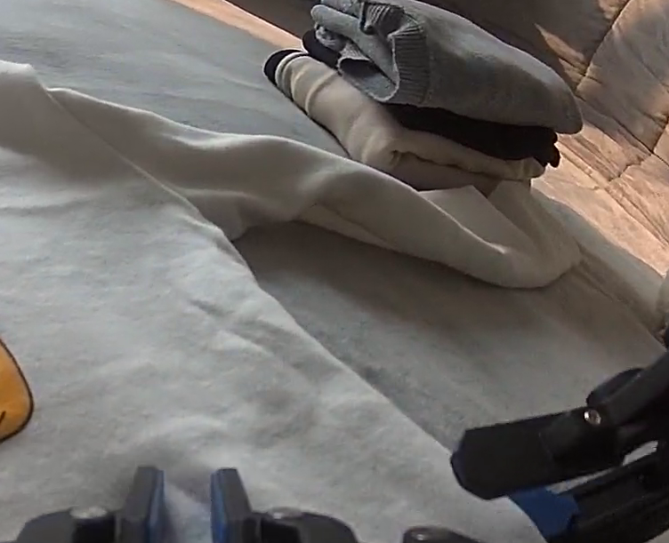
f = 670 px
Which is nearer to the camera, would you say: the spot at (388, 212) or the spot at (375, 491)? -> the spot at (375, 491)
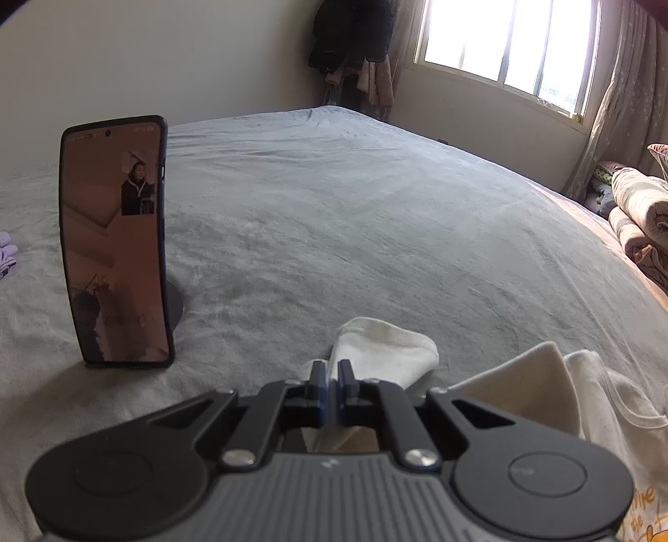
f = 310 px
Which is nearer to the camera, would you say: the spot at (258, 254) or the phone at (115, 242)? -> the phone at (115, 242)
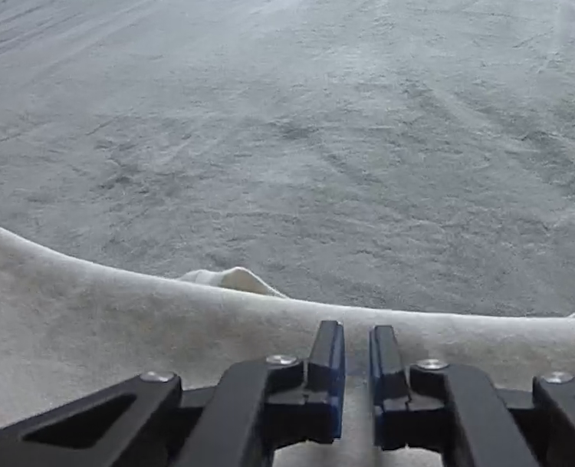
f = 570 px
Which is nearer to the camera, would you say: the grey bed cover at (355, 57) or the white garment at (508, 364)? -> the white garment
